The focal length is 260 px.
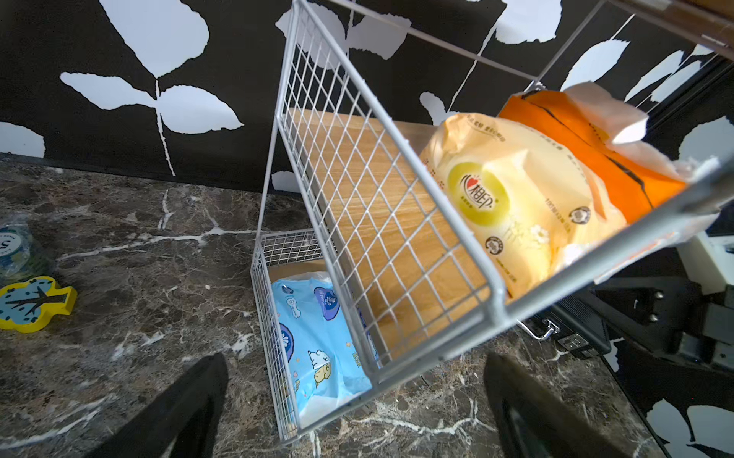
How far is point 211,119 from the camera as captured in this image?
384 mm

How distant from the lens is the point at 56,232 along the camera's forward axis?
1.004 ft

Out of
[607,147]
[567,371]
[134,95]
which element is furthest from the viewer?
[567,371]

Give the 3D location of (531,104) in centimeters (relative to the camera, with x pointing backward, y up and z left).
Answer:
(-23.0, 9.9, -15.3)

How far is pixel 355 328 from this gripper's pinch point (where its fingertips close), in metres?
0.036

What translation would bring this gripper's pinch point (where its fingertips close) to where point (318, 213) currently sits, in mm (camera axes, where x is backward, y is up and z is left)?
(-70, 56, 27)

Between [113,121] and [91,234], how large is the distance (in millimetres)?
150

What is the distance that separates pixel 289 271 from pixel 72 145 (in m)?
0.351

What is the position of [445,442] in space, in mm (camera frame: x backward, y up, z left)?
(-333, -268, -111)

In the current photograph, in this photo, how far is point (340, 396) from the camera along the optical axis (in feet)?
0.861

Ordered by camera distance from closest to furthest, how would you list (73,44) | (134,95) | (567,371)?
(73,44)
(134,95)
(567,371)

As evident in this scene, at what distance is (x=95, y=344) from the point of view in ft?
0.860

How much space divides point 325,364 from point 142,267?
25.3 cm

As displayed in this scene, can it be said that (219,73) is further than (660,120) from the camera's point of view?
No

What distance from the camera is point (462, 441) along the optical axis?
34.3 cm

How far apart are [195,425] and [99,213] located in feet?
1.293

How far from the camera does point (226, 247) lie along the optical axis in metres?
0.377

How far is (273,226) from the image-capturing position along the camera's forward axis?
431 millimetres

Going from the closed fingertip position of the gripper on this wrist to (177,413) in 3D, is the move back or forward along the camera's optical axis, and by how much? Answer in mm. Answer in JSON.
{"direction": "back", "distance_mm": 26}

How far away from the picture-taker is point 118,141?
0.378m

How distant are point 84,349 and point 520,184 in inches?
16.19

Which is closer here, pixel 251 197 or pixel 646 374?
pixel 251 197

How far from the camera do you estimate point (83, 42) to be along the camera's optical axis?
0.946ft

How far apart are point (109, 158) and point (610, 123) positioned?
1.997 feet

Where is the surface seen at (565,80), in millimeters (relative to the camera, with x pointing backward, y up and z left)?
(-455, 236, -365)

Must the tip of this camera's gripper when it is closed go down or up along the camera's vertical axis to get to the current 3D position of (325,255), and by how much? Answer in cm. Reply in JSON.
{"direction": "up", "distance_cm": 3.2}

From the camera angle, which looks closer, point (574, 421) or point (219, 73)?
point (574, 421)
